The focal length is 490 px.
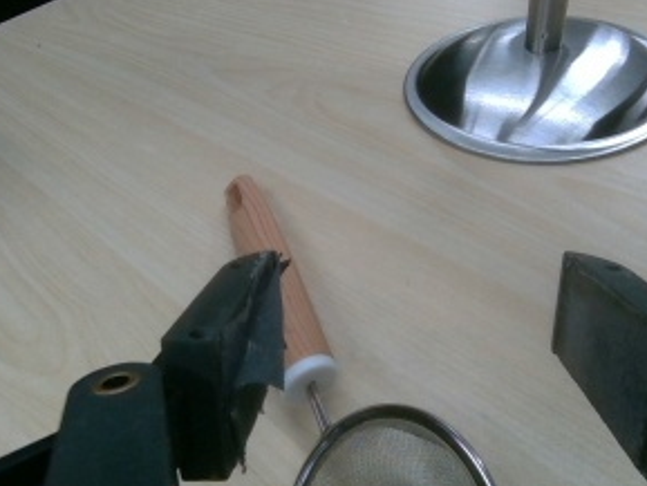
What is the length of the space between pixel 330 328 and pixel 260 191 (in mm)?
90

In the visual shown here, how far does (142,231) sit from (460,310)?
0.155 metres

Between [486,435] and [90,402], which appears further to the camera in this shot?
[486,435]

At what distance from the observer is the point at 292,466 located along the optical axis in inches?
5.96

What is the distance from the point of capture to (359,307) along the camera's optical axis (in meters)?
0.186

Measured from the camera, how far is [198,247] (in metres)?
0.227

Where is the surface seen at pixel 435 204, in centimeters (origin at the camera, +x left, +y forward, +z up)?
(-5.0, 21.4, 1.7)

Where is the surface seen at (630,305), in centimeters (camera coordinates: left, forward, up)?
(-4.8, 7.1, -1.0)

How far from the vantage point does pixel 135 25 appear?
423 millimetres

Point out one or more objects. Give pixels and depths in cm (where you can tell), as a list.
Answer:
- handle [303, 319]: 16.2 cm
- mesh bowl [392, 475]

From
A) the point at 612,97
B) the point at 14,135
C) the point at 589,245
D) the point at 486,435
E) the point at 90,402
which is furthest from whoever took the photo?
the point at 14,135

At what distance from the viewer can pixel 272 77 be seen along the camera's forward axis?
320 millimetres

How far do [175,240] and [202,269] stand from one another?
26 millimetres

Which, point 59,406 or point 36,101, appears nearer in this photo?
point 59,406

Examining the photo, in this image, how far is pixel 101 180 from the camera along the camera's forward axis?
0.279 m

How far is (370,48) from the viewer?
0.321m

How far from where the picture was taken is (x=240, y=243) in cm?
20.9

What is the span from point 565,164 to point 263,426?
0.170 m
